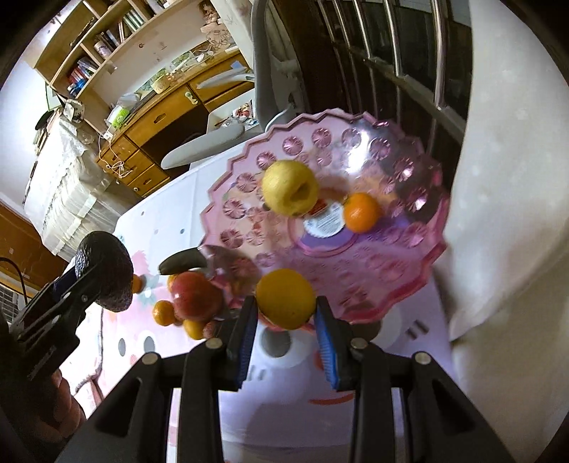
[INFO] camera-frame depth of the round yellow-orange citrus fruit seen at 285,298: 107 millimetres
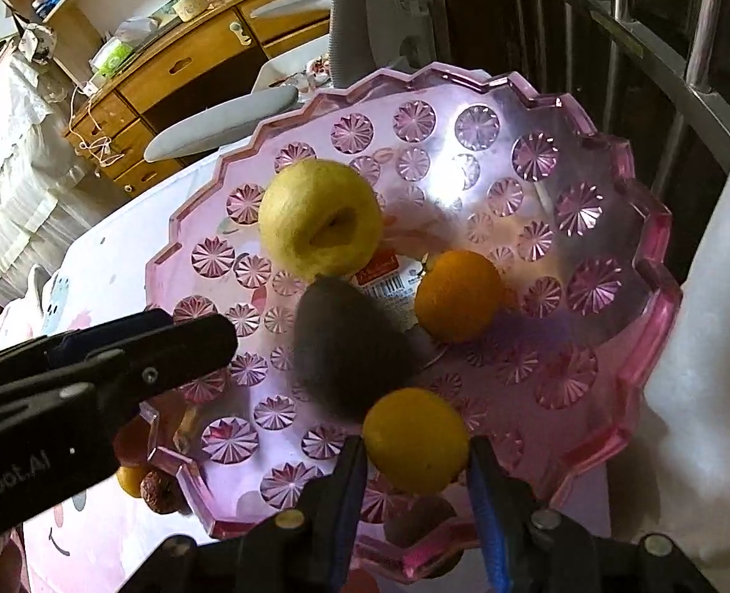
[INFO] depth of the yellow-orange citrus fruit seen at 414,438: 103 millimetres
